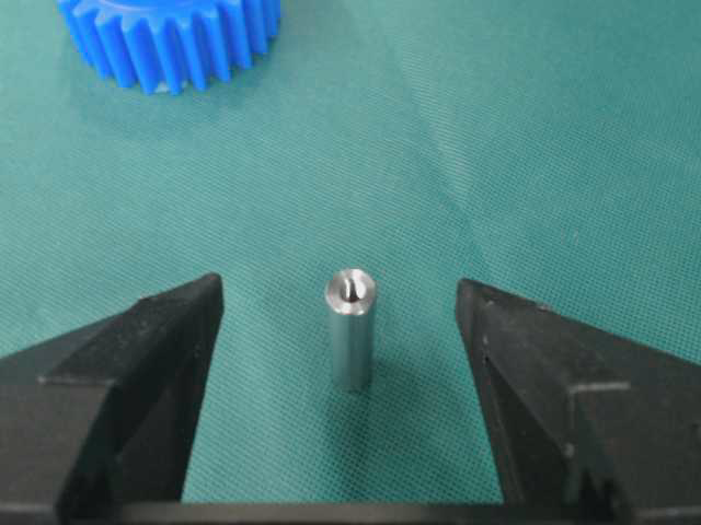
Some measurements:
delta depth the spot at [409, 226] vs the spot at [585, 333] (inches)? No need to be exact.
5 inches

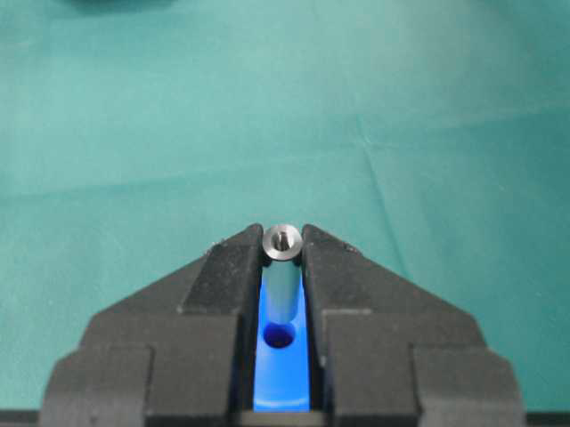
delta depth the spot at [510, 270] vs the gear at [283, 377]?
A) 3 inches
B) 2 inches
A) 3 inches

